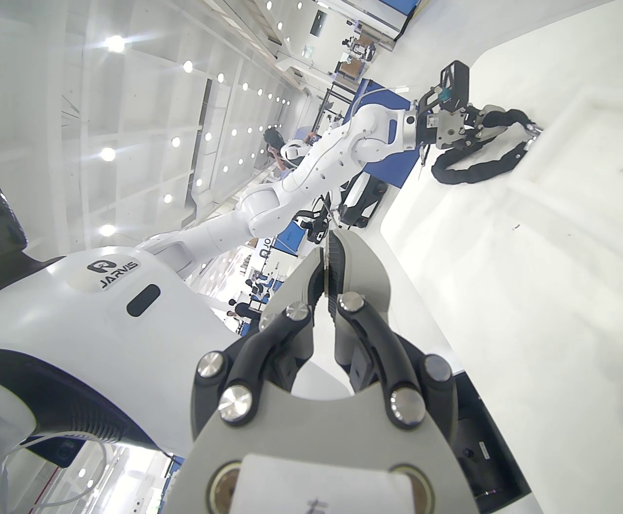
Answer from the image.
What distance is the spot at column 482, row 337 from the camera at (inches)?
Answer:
Roughly 12.5in from the viewpoint.
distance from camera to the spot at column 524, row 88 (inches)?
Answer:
The spot at column 524, row 88 sits about 16.5in away.
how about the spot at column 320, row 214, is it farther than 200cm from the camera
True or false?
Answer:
True
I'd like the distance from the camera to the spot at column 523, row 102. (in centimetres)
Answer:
Around 40.9cm.
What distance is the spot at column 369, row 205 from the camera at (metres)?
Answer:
1.835m or so.
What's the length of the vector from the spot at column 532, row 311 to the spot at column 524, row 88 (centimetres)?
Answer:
Close to 44.0cm.
